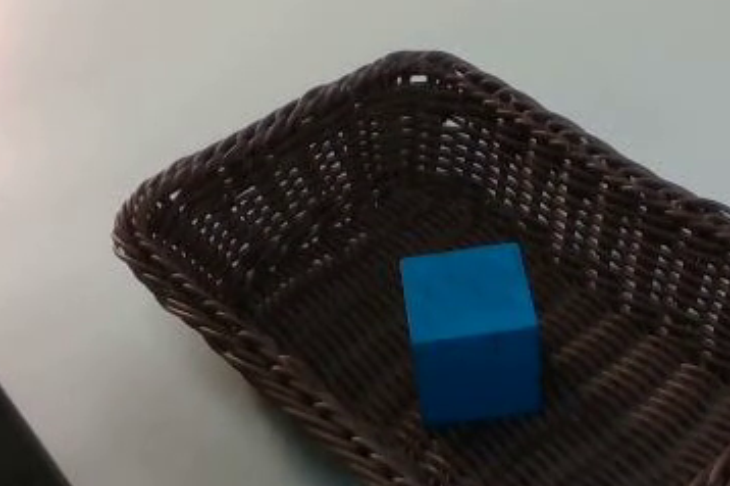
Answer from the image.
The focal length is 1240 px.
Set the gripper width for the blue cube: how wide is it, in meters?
approximately 0.049 metres

